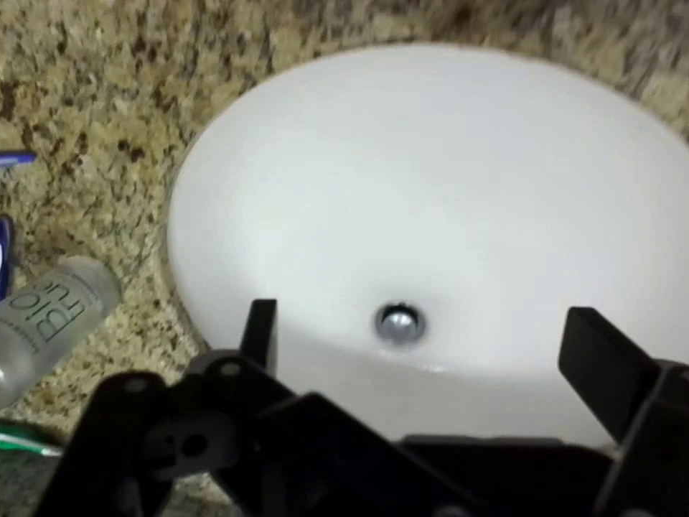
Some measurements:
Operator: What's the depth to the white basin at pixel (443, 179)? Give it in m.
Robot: 0.375
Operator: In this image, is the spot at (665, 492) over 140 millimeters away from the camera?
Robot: no
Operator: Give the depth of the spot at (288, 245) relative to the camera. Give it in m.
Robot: 0.416
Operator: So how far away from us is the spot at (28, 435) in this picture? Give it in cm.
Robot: 52.0
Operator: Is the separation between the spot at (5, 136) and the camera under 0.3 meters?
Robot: no
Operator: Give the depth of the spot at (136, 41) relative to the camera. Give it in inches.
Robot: 13.6
